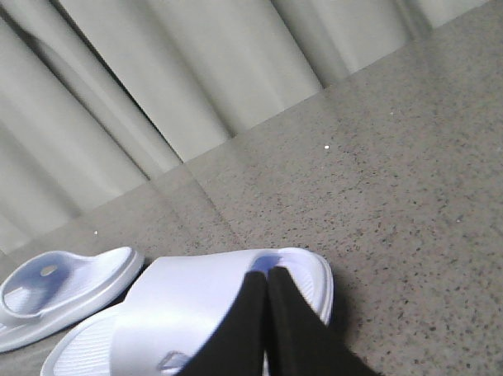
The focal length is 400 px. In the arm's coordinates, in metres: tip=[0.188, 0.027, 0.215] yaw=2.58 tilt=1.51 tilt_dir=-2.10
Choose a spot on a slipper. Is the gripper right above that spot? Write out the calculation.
Slipper: pixel (173, 304)
Where the gripper would land: below the image
Error right in the image ≈ -0.089 m
Error up in the image ≈ 0.094 m
Image right, in the arm's axes = (cos(yaw), sin(yaw)) = (cos(2.58), sin(2.58)) = (-0.846, 0.533)
Image up, in the arm's axes = (-sin(yaw), cos(yaw)) = (-0.533, -0.846)
Move = error right × image right + error up × image up = -0.089 × (-0.846, 0.533) + 0.094 × (-0.533, -0.846) = (0.025, -0.127) m
New position = tip + move = (0.188, 0.027) + (0.025, -0.127) = (0.213, -0.100) m
Distance to move = √(0.025² + (-0.127)²) = 0.129 m
Lined up (within 0.02 m)? 0.129 ≥ 0.02, so no
